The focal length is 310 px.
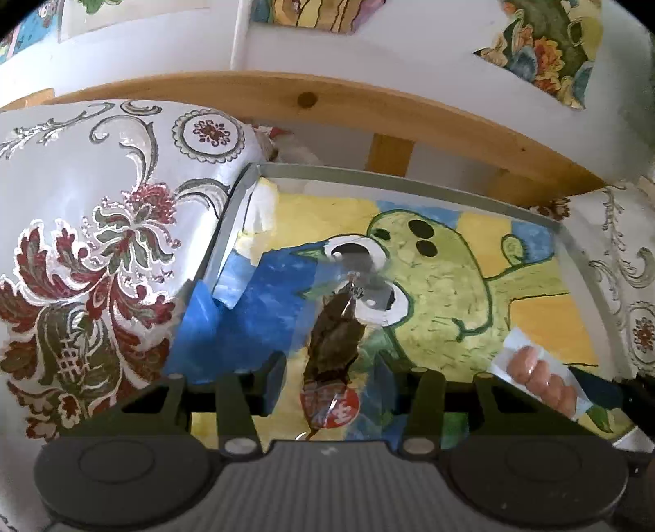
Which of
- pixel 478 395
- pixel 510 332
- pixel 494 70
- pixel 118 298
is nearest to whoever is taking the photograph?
pixel 478 395

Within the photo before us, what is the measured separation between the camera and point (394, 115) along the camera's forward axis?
0.969 ft

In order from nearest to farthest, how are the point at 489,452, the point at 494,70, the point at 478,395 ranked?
the point at 489,452
the point at 478,395
the point at 494,70

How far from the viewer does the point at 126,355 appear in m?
0.137

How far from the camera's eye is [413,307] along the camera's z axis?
0.721 feet

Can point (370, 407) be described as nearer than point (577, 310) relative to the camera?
Yes

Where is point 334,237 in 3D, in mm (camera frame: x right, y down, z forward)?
(3, -39, 251)

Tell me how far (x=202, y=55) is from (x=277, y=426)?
0.404 metres

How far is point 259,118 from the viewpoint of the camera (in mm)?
287

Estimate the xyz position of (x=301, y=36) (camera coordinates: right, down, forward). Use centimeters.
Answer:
(-3.4, -29.9, 27.5)

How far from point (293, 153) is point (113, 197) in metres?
0.208

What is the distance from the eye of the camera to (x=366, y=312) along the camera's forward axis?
21.2 cm

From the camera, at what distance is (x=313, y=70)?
0.308m

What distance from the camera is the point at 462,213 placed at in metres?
0.283

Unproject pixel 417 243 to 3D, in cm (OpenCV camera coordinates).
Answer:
(7.7, -3.6, 25.9)

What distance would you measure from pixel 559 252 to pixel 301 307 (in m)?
0.300

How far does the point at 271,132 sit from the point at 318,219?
0.126 meters

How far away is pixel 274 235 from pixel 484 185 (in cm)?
30.3

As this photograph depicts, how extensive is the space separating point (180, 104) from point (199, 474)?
11.05 inches

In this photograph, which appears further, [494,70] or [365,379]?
[494,70]

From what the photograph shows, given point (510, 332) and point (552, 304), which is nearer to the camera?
point (510, 332)

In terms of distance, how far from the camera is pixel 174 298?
0.158 metres

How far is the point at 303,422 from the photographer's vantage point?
152mm
